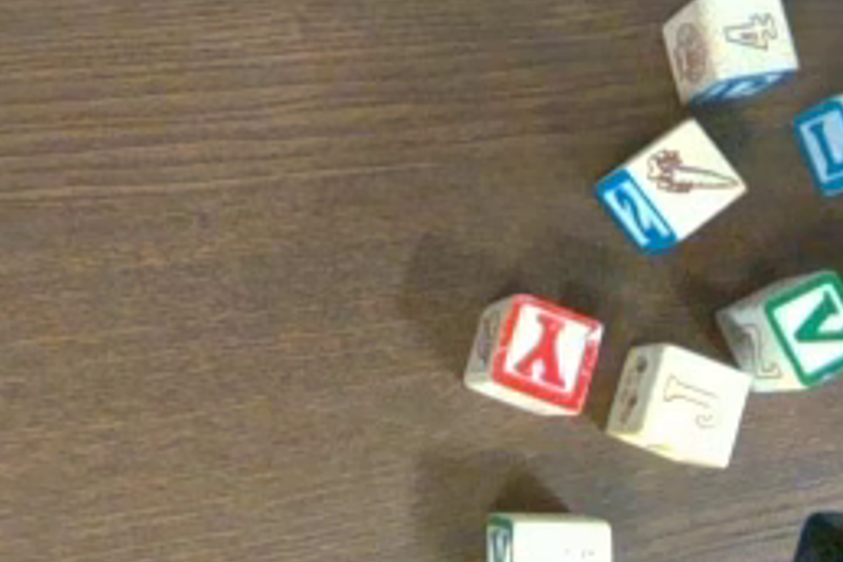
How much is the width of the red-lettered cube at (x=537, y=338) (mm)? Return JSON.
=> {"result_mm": 36}
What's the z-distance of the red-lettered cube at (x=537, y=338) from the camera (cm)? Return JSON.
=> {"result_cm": 33}
